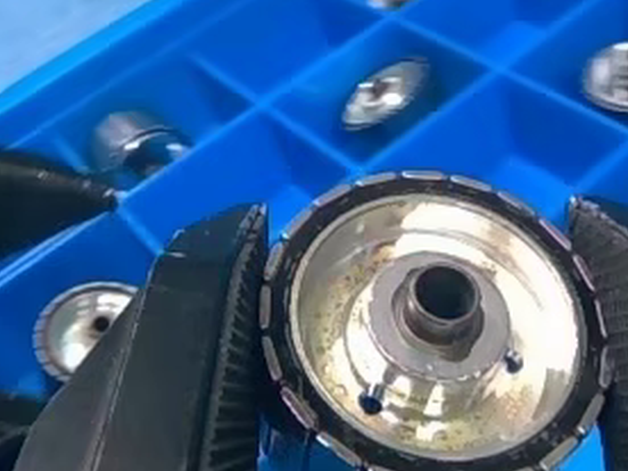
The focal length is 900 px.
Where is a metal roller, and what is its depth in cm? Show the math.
Location: (431, 321)
Endpoints: (269, 371), (603, 354)
Size in pixels = sqrt((603 - 269)^2 + (371 - 354)^2) = 334 px
Real size: about 3.4 cm
Depth = focal length * real size / size in pixels = 900 * 3.4 / 334 = 9.2 cm
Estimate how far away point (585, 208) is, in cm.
10.1
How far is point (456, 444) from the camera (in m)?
0.084
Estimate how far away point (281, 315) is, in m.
0.091
